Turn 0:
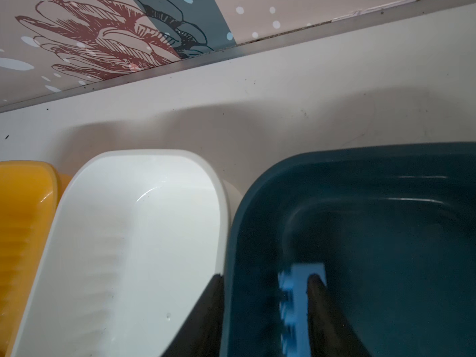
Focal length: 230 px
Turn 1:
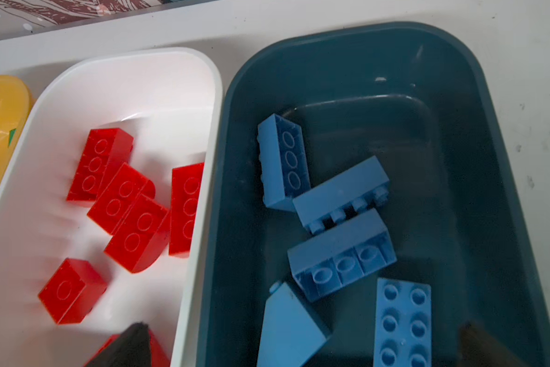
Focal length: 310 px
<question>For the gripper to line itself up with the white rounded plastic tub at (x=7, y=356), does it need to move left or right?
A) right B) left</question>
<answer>B) left</answer>
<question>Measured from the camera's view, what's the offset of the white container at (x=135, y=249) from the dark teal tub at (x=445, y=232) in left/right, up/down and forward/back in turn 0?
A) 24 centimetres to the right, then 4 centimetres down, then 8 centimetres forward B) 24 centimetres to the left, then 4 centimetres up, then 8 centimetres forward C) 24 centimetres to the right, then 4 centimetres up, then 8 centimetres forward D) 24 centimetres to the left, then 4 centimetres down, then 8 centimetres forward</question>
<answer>D) 24 centimetres to the left, then 4 centimetres down, then 8 centimetres forward</answer>
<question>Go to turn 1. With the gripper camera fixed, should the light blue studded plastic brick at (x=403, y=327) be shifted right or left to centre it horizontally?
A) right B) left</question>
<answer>B) left</answer>
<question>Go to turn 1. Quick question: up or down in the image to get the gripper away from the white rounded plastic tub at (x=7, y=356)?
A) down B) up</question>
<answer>B) up</answer>
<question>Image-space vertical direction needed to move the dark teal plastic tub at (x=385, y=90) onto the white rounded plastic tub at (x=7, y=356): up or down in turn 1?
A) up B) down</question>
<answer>B) down</answer>
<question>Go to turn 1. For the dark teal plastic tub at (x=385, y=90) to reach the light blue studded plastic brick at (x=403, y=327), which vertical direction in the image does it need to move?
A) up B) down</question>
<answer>B) down</answer>
